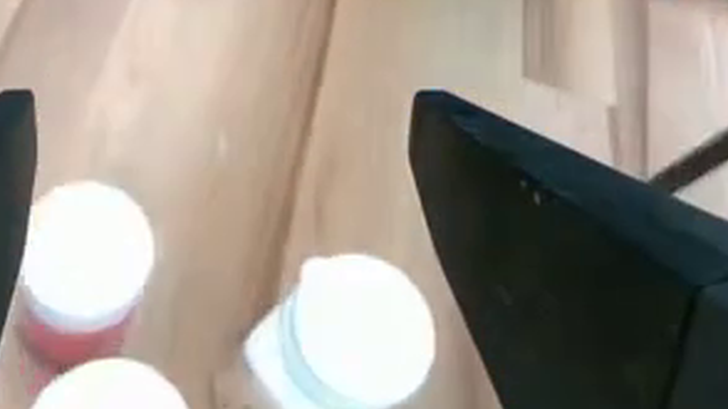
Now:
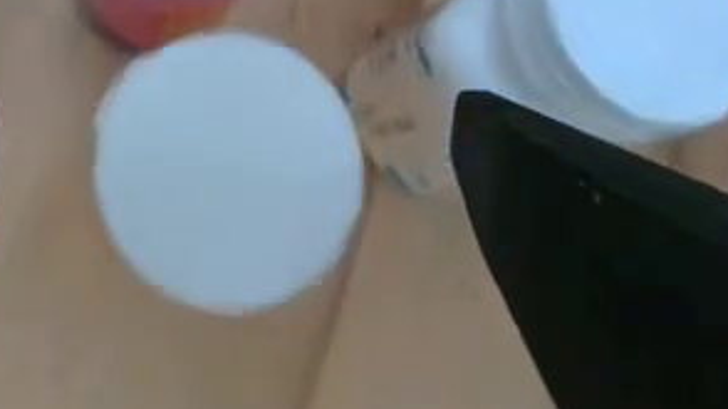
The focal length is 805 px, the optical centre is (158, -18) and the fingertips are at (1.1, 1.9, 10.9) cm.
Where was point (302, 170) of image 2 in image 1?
out of view
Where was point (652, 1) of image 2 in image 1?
[364, 327]
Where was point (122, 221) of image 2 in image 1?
out of view
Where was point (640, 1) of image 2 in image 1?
[356, 328]
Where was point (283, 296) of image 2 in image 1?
out of view
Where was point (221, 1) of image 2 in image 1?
[113, 330]
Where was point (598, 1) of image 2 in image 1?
[330, 331]
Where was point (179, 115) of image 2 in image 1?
out of view
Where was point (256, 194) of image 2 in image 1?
out of view
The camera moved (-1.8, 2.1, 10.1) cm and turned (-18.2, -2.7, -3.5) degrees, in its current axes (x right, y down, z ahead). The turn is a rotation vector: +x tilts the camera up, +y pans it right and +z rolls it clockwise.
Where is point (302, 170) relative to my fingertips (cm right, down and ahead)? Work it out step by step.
Match in image 1: out of view, so can't triangulate
Depth by eye ≈ 13.1 cm
Right of the camera = (x - centre x) · depth / focal length = (302 - 158) · 13.1 / 805 = 2.3 cm
Down from the camera = (y - centre y) · depth / focal length = (170 - (-18)) · 13.1 / 805 = 3.1 cm
From the fingertips = (right, down, depth) - fingertips = (2.3, 3.1, 13.1) - (1.1, 1.9, 10.9) = (1.2, 1.2, 2.2) cm
Between the fingers? no
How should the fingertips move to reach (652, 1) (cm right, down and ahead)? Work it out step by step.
Match in image 1: (364, 327)
Lens distortion: small
Corrected for the turn = (364, 327) rotated by (18.2, 2.7, 3.5) degrees = (374, 67)
Parallax in x = 374 - 652 = -278 px
Pixels from centre = 374 - 158 = 216 px
Depth = (focal length · move right - pixels from centre · move ahead) / parallax = (805 · (-1.8) - 216 · 10.1) / (-278) = (-1449 - 2181.6) / (-278) = -3630.6 / (-278) = 13.1 cm
Right of the camera = (x - centre x) · depth / focal length = (652 - 158) · 13.1 / 805 = 8.0 cm
Down from the camera = (y - centre y) · depth / focal length = (1 - (-18)) · 13.1 / 805 = 0.3 cm
From the fingertips = (right, down, depth) - fingertips = (8.0, 0.3, 13.1) - (1.1, 1.9, 10.9) = (6.9, -1.6, 2.2) cm
Between the fingers? no
